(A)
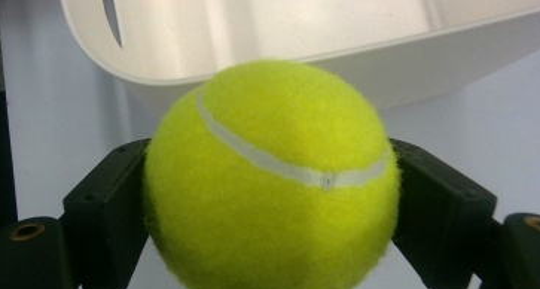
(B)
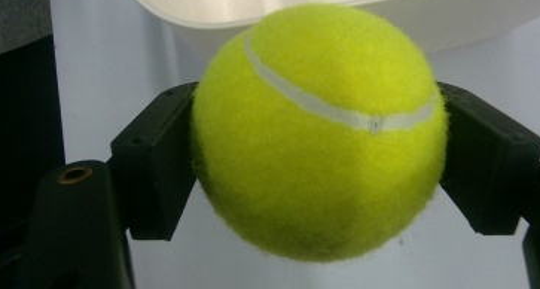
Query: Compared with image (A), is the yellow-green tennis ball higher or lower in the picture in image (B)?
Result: higher
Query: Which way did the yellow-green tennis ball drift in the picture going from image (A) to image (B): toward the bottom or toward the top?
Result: toward the top
